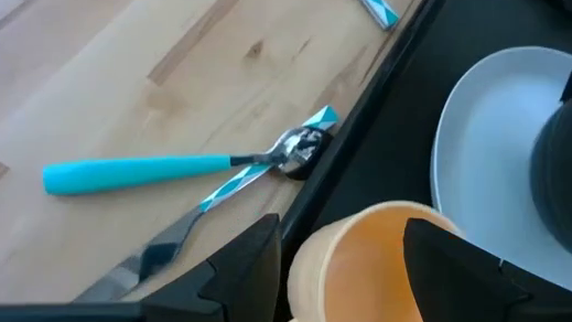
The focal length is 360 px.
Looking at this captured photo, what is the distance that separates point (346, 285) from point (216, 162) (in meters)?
0.12

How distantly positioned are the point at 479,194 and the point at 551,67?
0.16 meters

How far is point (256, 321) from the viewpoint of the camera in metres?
0.07

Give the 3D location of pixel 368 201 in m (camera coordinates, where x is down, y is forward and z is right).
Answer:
(0.031, 0.267, 0.063)

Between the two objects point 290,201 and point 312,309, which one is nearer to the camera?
point 312,309

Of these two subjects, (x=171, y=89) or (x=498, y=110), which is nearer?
(x=171, y=89)

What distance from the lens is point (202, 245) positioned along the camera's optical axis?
23.7 cm

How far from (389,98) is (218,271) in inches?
10.08

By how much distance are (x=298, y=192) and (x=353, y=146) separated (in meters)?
0.06

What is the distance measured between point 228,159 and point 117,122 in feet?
0.26

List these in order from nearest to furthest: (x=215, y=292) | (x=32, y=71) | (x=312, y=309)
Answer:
(x=215, y=292), (x=312, y=309), (x=32, y=71)

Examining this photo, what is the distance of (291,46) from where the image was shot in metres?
0.29

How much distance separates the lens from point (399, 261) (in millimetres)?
225

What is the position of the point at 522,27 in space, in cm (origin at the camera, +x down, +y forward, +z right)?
(-13.7, 34.9, 24.3)

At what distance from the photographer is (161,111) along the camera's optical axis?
25.5cm

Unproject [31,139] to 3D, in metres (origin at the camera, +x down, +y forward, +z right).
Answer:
(-0.013, 0.235, -0.160)

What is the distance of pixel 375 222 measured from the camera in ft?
0.61

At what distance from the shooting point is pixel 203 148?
0.836ft

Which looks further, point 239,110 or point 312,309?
point 239,110

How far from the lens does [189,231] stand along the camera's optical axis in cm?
23.7

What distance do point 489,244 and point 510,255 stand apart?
0.02 metres

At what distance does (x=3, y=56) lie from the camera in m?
0.24

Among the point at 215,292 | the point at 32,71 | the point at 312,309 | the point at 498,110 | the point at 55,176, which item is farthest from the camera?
the point at 498,110
